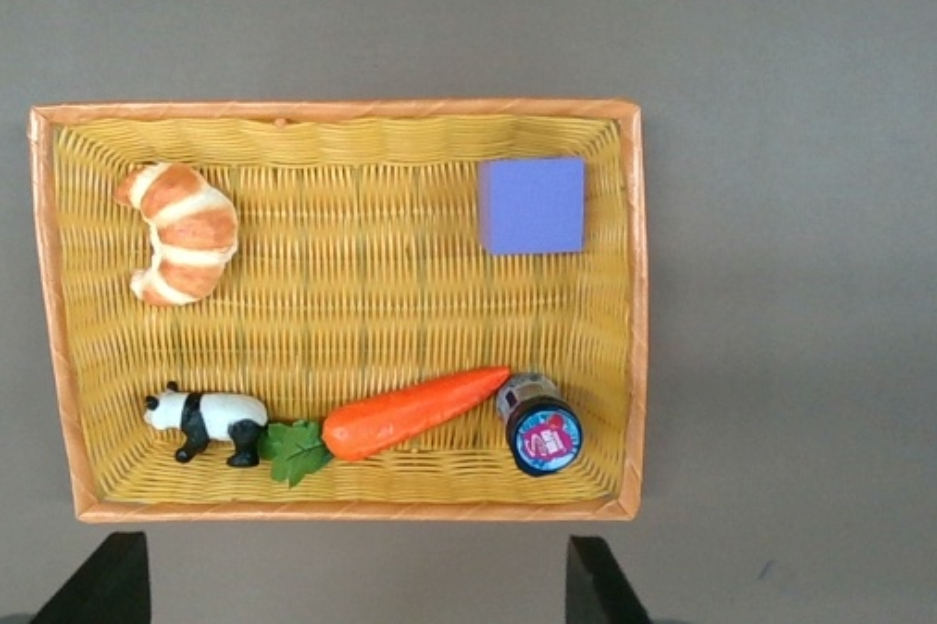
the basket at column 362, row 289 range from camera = 53.2 cm.
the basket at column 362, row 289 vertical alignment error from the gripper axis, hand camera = Up: 4.3 cm.
